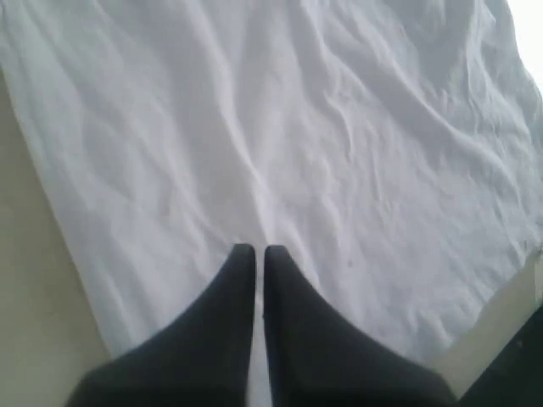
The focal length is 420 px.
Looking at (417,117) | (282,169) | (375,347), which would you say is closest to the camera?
(375,347)

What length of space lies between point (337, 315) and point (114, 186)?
150 millimetres

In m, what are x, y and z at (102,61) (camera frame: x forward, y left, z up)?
(0.202, 0.080, 0.059)

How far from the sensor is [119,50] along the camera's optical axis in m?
0.21

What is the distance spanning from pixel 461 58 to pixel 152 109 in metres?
0.28

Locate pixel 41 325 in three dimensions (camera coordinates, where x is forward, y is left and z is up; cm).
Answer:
(17.7, 9.6, -5.9)

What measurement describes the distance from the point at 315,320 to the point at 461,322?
28.9cm

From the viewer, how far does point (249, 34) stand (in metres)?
0.25

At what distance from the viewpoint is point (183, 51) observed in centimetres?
22.5

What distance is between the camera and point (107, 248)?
0.19 metres

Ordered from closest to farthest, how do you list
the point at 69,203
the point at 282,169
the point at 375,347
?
the point at 375,347 < the point at 69,203 < the point at 282,169

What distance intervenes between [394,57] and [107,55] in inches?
8.21

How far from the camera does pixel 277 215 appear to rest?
0.24 metres

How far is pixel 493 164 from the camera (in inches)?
14.52

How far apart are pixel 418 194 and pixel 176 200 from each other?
0.615 ft

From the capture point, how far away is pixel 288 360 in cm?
6.1

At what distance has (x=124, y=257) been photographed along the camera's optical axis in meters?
0.20

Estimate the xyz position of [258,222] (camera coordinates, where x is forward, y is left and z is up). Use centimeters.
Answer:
(23.7, 0.6, -2.2)

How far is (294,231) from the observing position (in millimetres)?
250

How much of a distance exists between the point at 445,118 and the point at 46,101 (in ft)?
0.94

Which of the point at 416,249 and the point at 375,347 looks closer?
the point at 375,347

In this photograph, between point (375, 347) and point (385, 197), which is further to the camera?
point (385, 197)

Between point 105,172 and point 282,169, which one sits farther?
point 282,169
